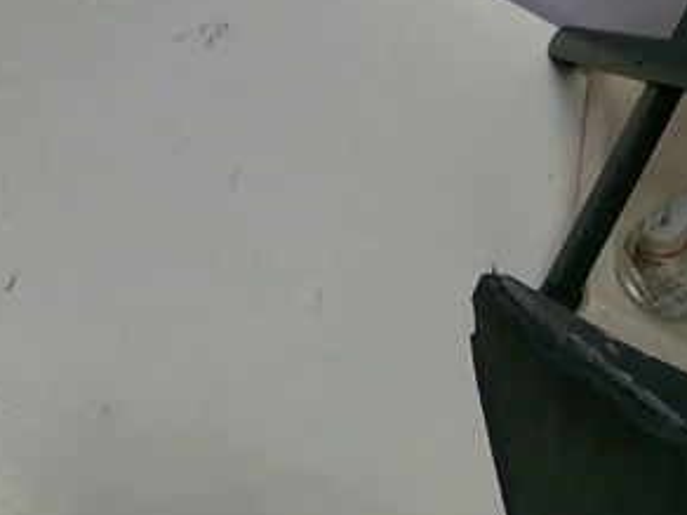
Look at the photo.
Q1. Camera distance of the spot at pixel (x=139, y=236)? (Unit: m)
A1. Around 0.490m.

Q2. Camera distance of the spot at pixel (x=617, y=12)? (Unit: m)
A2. Around 0.701m.

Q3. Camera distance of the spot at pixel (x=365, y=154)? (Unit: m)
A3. Around 0.580m.

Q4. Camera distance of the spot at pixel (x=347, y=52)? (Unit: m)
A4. Around 0.613m.

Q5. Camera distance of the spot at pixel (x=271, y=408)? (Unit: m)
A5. Around 0.479m.

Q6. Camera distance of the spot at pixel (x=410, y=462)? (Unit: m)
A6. Around 0.499m.

